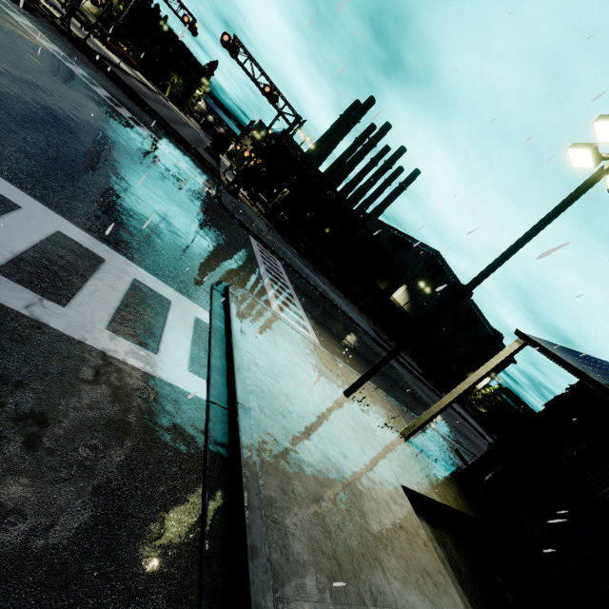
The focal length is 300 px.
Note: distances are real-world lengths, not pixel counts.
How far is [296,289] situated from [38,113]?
12.8m

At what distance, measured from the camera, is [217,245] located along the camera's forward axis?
12.3 metres

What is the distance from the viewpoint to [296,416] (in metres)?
6.29

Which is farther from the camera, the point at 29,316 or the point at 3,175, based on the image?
the point at 3,175

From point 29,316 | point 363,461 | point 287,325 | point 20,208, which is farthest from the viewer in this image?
point 287,325

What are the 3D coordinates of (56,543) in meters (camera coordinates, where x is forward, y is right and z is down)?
(2.42, -1.97, 1.90)

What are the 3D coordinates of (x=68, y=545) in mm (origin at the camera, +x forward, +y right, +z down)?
(2459, -1910, 1948)

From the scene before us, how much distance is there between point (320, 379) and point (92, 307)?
6.15 meters

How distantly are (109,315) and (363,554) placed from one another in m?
5.40

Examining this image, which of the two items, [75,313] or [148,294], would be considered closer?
[75,313]

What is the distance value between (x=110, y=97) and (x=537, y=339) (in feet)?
84.8

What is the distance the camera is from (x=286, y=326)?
10383mm

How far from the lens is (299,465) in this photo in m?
5.11

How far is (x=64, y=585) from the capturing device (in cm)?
228

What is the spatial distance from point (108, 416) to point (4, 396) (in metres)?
0.96

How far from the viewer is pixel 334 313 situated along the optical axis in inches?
903

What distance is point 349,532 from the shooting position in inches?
190

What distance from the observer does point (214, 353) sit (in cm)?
609

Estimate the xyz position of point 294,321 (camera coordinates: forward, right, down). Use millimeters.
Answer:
(12758, -419, 698)

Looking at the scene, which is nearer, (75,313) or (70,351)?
(70,351)

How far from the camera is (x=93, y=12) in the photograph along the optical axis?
47.0 m

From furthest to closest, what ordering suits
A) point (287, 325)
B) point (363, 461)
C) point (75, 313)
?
point (287, 325) > point (363, 461) > point (75, 313)

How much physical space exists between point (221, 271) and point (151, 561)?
8.42 metres
